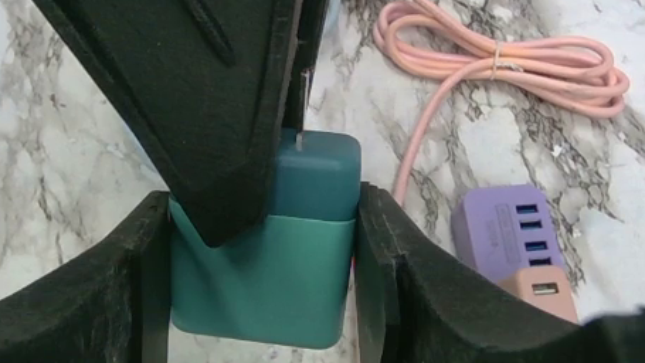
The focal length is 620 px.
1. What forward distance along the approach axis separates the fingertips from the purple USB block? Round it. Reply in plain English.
Still 9 centimetres.
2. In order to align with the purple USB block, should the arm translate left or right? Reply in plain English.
From what I can see, right.
